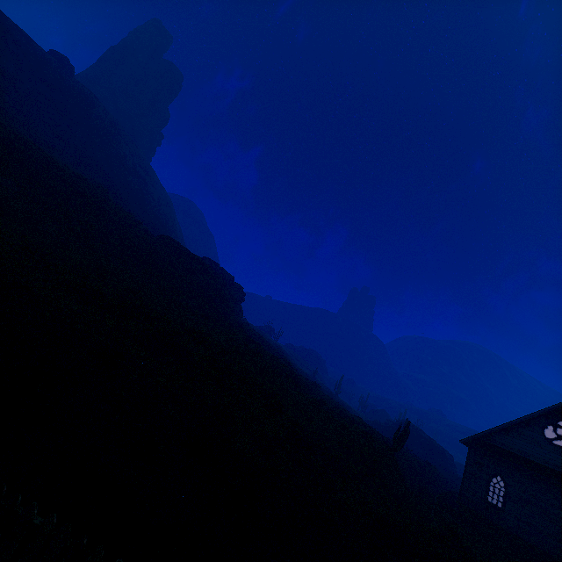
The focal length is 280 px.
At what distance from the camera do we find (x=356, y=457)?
56.7 feet

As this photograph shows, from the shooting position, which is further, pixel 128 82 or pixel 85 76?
pixel 128 82

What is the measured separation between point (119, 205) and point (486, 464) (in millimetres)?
45080

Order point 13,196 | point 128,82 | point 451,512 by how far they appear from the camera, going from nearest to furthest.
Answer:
point 13,196
point 451,512
point 128,82

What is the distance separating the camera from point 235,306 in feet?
134

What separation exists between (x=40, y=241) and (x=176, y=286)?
36.0 ft

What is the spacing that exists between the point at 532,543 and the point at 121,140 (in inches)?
2646

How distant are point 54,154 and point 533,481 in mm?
52388

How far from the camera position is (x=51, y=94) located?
37.5m

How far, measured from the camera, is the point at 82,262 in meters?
17.9

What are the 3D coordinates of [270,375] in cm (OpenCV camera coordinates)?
(-84, 720, 2144)

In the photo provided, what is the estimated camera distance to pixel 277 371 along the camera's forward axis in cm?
2397

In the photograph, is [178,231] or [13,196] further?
[178,231]

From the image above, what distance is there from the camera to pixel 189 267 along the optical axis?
33.8m

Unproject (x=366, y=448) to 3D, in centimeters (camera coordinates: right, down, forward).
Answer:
(565, 1103, 1853)

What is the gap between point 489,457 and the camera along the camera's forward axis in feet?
68.4

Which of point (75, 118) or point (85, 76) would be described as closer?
point (75, 118)

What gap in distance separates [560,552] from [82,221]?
39.4 m

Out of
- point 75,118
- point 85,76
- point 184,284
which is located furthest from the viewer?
point 85,76

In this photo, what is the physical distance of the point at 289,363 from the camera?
3750 cm

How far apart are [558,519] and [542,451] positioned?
3.66 m

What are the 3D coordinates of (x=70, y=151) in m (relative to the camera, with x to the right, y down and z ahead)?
(-27.29, -16.81, 36.47)

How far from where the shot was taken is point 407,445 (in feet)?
149
